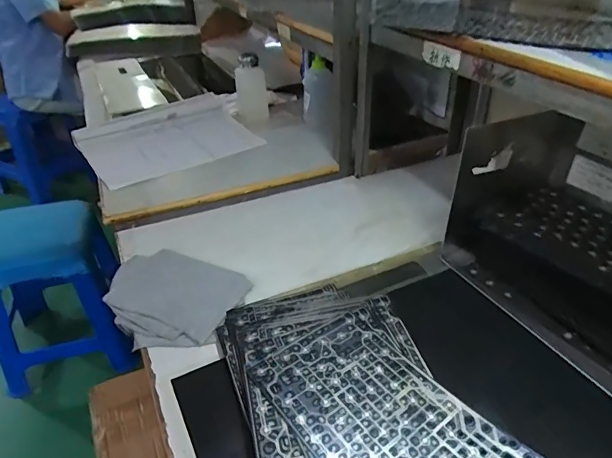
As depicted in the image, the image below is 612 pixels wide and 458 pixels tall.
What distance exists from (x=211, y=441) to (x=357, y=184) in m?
0.47

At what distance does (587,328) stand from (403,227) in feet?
0.85

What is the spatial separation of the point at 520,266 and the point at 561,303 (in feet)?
0.18

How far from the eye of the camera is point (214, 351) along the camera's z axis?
437 mm

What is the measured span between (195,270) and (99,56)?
86.0 centimetres

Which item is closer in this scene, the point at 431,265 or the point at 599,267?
the point at 599,267

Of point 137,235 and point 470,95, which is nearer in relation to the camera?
point 137,235

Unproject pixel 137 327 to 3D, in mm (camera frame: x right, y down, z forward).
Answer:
(-176, 103, 461)

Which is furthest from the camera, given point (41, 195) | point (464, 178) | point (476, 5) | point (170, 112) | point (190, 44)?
point (41, 195)

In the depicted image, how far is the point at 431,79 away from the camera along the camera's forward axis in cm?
89.4

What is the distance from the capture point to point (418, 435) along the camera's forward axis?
1.112 ft

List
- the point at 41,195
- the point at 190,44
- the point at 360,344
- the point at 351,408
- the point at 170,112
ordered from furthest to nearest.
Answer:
the point at 41,195
the point at 190,44
the point at 170,112
the point at 360,344
the point at 351,408

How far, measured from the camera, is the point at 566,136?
1.958ft

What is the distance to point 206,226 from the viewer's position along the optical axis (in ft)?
1.98

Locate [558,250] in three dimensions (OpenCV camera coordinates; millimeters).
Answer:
(266, 22, 466)

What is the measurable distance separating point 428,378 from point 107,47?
3.463 feet

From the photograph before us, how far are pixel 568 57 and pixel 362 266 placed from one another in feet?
0.99

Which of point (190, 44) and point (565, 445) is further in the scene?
point (190, 44)

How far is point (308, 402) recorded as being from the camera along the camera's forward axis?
36.4cm

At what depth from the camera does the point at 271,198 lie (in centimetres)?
67.1

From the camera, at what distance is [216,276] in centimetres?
51.5

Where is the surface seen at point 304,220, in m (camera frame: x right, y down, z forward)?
(-0.001, -0.012, 0.614)

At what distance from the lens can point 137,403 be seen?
114.2 cm
